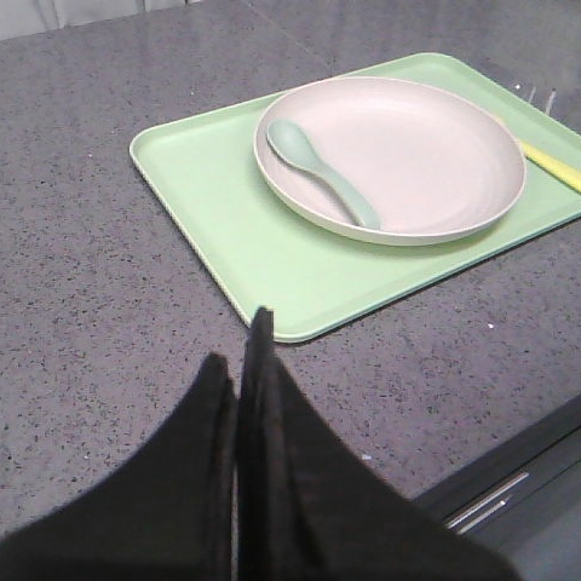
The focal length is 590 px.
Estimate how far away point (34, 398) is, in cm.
36.1
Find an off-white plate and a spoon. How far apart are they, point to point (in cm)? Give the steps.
Off-white plate: at (437, 166), depth ~ 52.3 cm
Spoon: at (287, 138), depth ~ 52.3 cm
Offset across the image ~ 13.4 cm
Depth offset = 52.3 - 52.3 = 0.0 cm
Total distance = sqrt(offset across the image**2 + depth offset**2) = sqrt(13.4**2 + 0.0**2) = 13.4 cm
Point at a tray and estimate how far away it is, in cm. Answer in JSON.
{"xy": [322, 279], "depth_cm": 42.9}
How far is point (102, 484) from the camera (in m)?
0.072
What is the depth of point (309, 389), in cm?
37.3
